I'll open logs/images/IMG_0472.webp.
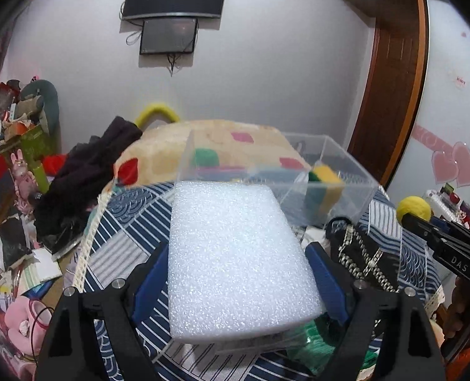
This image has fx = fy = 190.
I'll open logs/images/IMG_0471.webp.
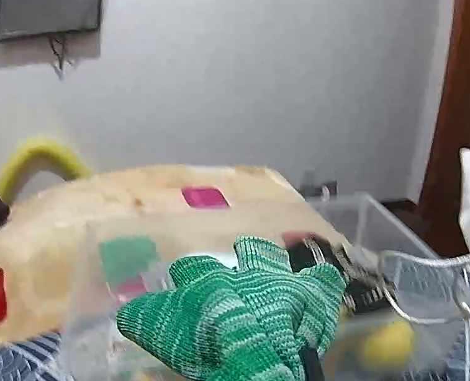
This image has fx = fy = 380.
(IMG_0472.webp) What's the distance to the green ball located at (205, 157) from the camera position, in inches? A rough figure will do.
13 inches
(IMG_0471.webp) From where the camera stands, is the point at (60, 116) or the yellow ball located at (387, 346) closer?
the yellow ball located at (387, 346)
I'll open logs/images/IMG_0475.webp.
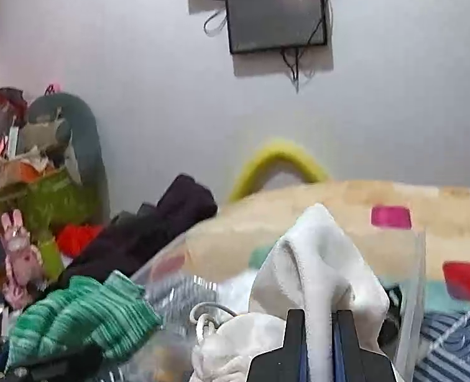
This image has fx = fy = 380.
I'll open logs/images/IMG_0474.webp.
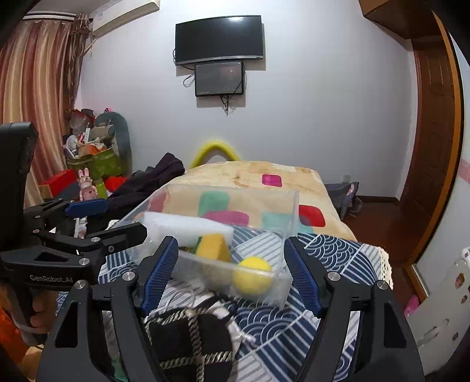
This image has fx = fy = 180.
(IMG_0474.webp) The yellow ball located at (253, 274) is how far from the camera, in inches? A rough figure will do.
6 inches
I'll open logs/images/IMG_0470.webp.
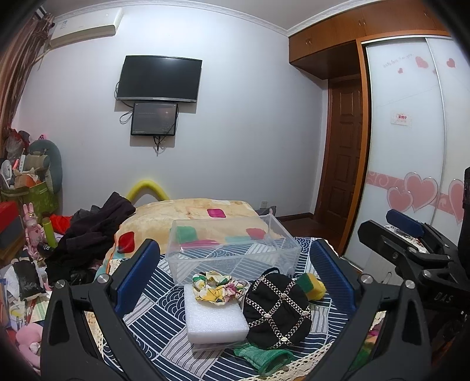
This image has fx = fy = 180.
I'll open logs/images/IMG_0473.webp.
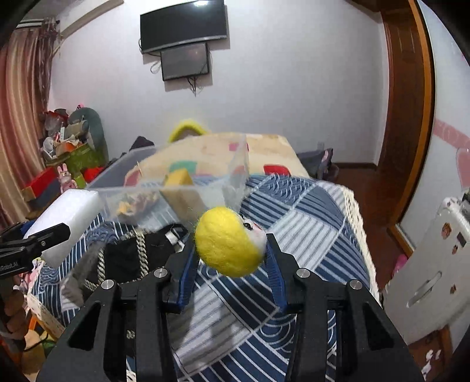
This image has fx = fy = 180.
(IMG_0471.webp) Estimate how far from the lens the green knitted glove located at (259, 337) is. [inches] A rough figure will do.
4 inches
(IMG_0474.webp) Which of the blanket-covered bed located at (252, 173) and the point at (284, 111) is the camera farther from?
the point at (284, 111)
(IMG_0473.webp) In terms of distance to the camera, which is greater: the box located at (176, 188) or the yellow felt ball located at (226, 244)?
the box
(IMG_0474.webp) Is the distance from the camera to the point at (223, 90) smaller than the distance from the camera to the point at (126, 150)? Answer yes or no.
yes
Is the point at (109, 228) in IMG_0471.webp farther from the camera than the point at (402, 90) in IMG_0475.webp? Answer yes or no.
no
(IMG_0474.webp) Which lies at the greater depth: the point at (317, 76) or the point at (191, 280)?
the point at (317, 76)
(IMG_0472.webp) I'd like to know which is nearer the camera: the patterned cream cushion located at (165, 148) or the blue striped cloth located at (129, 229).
the blue striped cloth
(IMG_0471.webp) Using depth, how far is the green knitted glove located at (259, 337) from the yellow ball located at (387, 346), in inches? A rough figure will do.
6 inches
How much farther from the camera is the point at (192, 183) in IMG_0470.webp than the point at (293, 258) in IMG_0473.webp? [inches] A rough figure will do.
63 inches
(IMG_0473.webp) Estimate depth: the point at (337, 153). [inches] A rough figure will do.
66 inches
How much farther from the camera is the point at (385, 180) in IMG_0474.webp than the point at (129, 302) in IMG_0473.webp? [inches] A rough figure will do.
55 inches
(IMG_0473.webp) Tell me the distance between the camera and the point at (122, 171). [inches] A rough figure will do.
13 inches
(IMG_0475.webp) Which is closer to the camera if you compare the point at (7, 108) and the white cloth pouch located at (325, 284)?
the white cloth pouch located at (325, 284)
